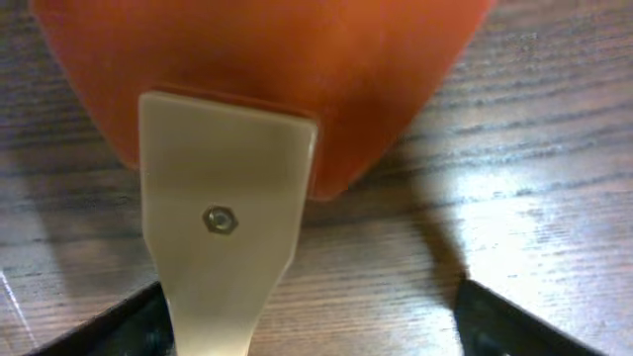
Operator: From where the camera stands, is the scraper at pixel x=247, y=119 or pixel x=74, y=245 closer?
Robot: the scraper at pixel x=247, y=119
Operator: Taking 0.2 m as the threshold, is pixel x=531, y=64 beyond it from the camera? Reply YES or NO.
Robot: NO
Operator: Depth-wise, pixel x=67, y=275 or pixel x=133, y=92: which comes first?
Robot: pixel x=133, y=92
